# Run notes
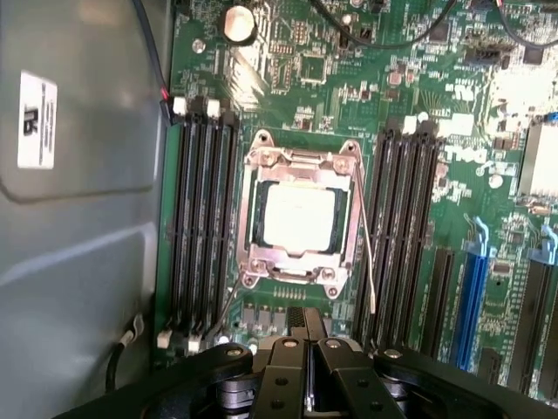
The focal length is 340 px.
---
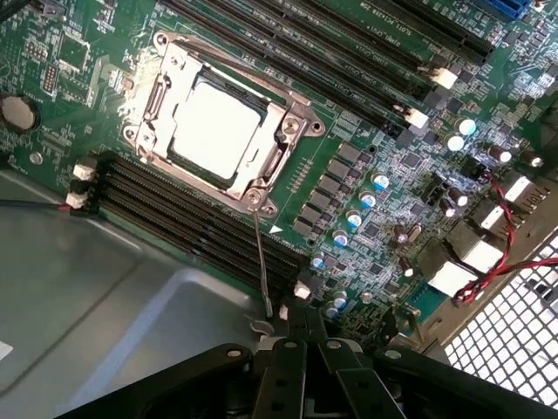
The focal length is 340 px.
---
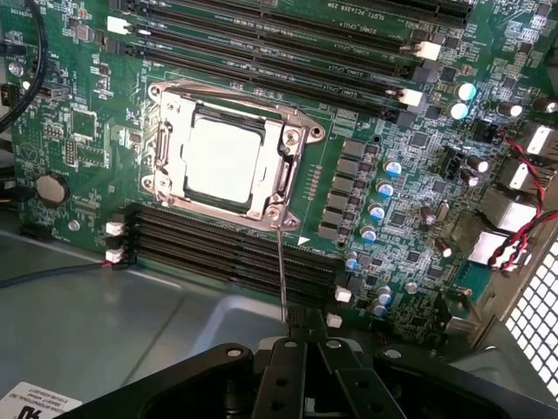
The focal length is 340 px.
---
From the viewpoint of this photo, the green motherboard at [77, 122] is 21.1 cm away.
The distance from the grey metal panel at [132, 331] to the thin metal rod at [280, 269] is 9.4 cm.
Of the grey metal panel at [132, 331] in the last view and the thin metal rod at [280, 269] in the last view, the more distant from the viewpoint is the thin metal rod.
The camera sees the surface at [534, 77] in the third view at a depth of 16.4 cm.
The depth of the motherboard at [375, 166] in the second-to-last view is 19.1 cm.
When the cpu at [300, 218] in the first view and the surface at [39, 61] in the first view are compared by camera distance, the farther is the cpu at [300, 218] in the first view.
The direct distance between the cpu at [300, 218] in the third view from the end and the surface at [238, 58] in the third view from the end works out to 10.8 cm.
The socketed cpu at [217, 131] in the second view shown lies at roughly 18.8 cm from the camera.
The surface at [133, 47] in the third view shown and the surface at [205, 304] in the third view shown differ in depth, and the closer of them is the surface at [133, 47] in the third view shown.
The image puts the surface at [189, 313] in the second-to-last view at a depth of 20.7 cm.
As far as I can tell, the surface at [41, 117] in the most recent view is 21.3 cm from the camera.
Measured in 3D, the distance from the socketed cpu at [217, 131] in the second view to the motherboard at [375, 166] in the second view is 8.9 cm.
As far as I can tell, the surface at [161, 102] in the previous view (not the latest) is 18.9 cm from the camera.
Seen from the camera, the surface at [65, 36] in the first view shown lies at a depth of 12.5 cm.
